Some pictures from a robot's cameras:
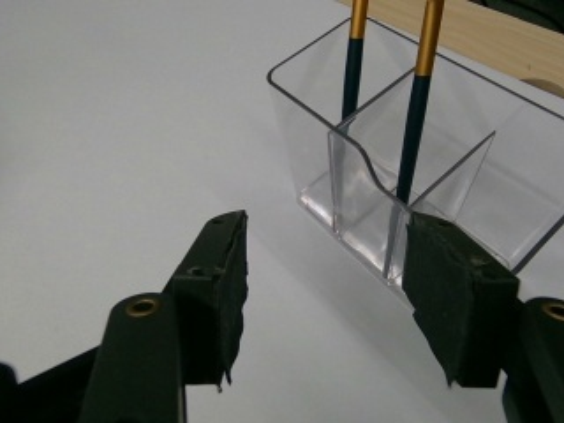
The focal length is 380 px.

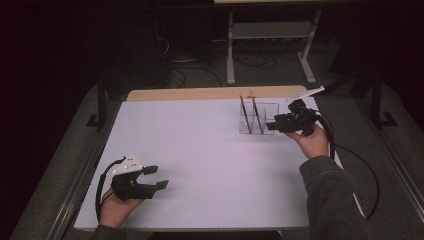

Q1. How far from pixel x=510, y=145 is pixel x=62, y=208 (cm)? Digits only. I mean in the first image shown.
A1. 29.5

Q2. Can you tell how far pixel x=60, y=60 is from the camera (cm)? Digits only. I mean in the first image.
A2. 39.4

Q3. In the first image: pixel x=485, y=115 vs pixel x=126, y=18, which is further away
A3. pixel x=126, y=18

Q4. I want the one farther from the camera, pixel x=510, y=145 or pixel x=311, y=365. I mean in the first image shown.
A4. pixel x=311, y=365

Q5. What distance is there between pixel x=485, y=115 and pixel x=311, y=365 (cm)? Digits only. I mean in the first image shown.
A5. 14.9

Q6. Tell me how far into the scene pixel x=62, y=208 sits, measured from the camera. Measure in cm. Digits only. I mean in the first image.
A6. 29.1

